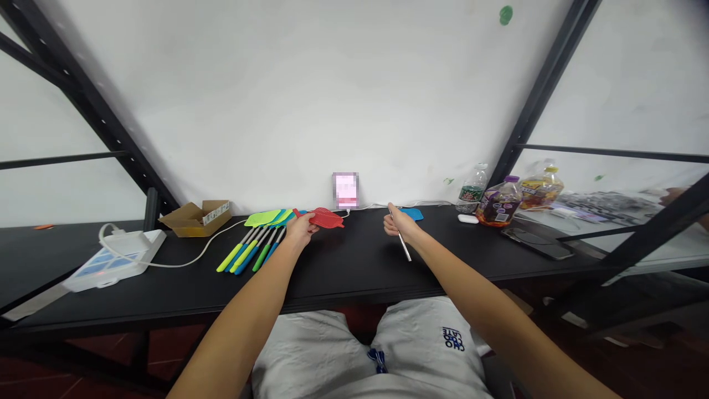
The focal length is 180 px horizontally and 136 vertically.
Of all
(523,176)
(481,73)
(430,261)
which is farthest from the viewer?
(523,176)

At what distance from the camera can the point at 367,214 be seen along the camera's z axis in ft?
2.281

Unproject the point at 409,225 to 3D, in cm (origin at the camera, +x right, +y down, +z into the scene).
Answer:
(11.5, 7.5, 39.4)

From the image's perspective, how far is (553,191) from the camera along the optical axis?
1.990 feet

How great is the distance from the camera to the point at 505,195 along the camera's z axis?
1.632 ft

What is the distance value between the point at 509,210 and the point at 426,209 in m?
0.277

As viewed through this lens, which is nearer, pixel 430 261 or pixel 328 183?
pixel 430 261

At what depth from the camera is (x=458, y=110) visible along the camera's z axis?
1.801 feet

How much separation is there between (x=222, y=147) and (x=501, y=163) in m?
0.953

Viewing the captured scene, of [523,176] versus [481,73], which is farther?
[523,176]

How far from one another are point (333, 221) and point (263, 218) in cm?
26.2

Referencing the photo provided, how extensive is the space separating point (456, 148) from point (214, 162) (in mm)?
808

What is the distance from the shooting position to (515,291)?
0.927m

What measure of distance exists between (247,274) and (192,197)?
45.5 centimetres

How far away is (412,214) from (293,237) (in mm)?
408

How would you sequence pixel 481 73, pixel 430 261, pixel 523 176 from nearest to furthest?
pixel 430 261 → pixel 481 73 → pixel 523 176

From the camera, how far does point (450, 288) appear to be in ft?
1.036

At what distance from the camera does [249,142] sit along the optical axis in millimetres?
548

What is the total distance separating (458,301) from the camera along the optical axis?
0.302 metres

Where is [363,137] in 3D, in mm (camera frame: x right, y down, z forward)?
(16, -272, 578)

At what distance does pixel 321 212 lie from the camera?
513 millimetres

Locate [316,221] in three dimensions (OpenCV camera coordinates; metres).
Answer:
(-0.113, 0.076, 0.473)

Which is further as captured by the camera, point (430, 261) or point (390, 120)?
point (390, 120)
